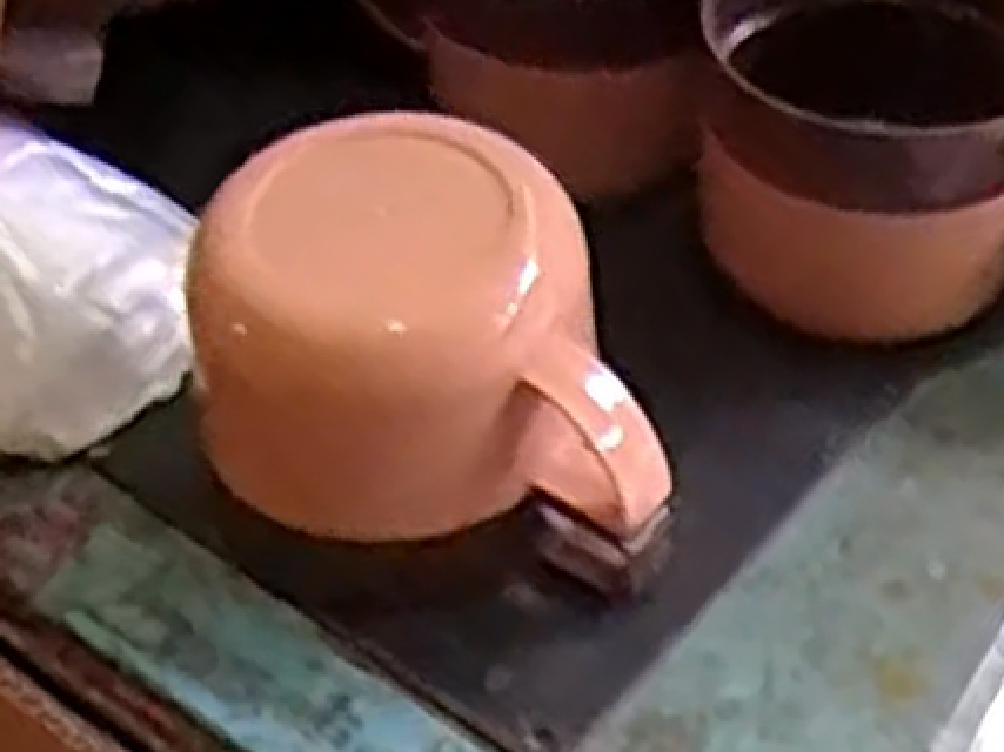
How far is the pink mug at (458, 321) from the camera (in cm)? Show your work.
Edges: (198, 434), (659, 434)
Actual span ≈ 12.3 cm
Apparent span = 659 - 198 = 461 px
Focal length ≈ 1850 px
Distance = focal length * actual span / apparent span = 1850 * 12.3 / 461 = 49.4 cm
